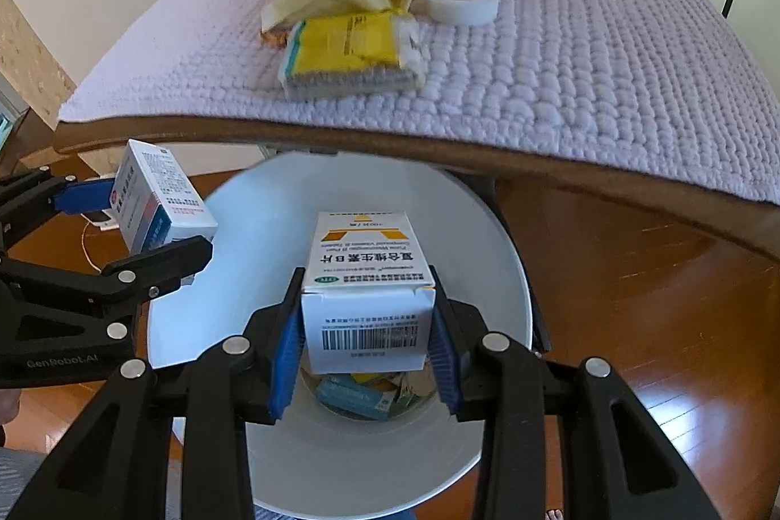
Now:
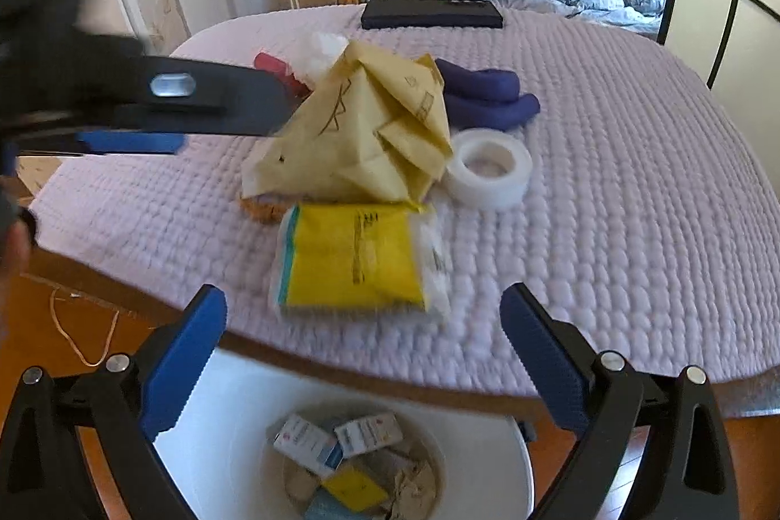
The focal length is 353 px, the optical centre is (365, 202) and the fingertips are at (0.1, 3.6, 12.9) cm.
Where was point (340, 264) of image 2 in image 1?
[335, 46]
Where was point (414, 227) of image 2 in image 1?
[395, 22]
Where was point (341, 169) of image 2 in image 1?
out of view
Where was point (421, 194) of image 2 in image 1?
[403, 8]
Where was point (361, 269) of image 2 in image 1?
[350, 46]
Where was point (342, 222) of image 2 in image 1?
[338, 23]
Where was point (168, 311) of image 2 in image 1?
[196, 120]
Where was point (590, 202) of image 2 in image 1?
[557, 27]
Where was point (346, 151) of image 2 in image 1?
out of view
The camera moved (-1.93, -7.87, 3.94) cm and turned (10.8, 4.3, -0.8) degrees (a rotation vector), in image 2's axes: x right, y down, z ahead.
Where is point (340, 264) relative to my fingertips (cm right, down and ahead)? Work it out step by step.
Same point in image 1: (335, 46)
Lens distortion: too large to triangulate
Depth by eye ≈ 15.8 cm
Right of the camera = (x − centre x) × depth / focal length = (340 − 365) × 15.8 / 353 = -1.1 cm
Down from the camera = (y − centre y) × depth / focal length = (264 − 202) × 15.8 / 353 = 2.8 cm
From the fingertips = (right, down, depth) − fingertips = (-1.1, 2.8, 15.8) − (0.1, 3.6, 12.9) = (-1.2, -0.8, 2.9) cm
Would the fingertips close on that exact spot? no
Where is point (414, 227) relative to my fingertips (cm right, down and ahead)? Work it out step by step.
Same point in image 1: (395, 22)
Lens distortion: too large to triangulate
Depth by eye ≈ 16.6 cm
Right of the camera = (x − centre x) × depth / focal length = (414 − 365) × 16.6 / 353 = 2.3 cm
Down from the camera = (y − centre y) × depth / focal length = (227 − 202) × 16.6 / 353 = 1.2 cm
From the fingertips = (right, down, depth) − fingertips = (2.3, 1.2, 16.6) − (0.1, 3.6, 12.9) = (2.2, -2.4, 3.7) cm
Would the fingertips close on that exact spot? no
